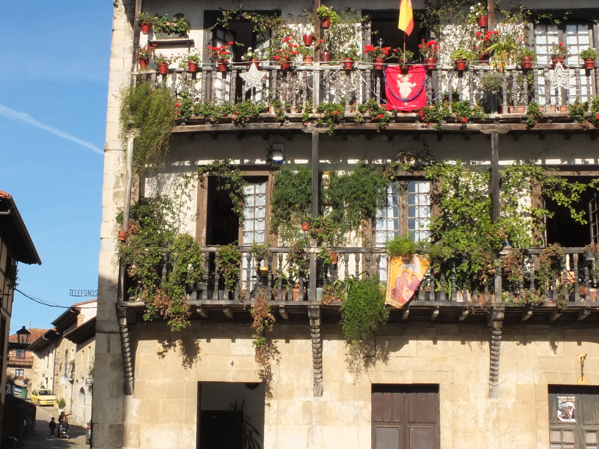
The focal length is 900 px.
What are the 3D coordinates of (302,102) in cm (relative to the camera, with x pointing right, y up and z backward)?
(5, 203, -1509)

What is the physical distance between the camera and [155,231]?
48.4ft

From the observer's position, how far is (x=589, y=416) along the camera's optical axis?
562 inches

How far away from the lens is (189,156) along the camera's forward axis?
50.9 feet

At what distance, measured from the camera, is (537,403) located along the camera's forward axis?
46.5 ft

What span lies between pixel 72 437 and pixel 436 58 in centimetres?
2718

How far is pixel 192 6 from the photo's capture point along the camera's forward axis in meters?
16.2

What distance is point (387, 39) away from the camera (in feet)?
55.9

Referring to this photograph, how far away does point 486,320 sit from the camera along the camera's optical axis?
14287 millimetres

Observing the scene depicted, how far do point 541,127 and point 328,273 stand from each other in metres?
4.20

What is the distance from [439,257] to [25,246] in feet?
57.9

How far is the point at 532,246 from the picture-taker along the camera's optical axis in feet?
47.3

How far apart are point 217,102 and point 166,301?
11.7 ft

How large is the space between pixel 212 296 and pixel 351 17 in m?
5.67

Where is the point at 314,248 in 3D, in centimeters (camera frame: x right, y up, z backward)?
(24, -37, -1424)

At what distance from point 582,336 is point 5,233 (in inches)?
708

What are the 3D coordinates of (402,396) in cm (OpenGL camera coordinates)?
(165, -276, -1444)

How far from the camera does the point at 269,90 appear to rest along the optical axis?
15178 millimetres
